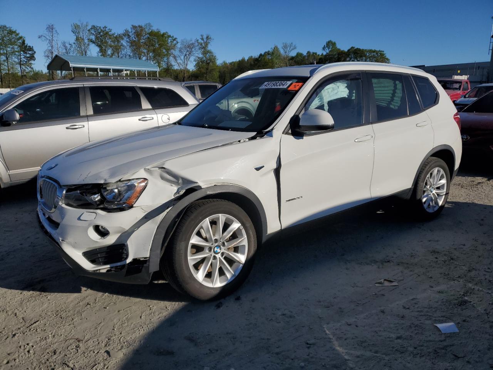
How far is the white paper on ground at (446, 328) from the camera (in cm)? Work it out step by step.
Edge pixels: (434, 324), (458, 331)
True size: about 17.7 cm
Size in pixels = sqrt((458 - 434)^2 + (331 - 324)^2) = 25 px
Focal length: about 400 px
Depth = focal length * true size / size in pixels = 400 * 17.7 / 25 = 283.2 cm
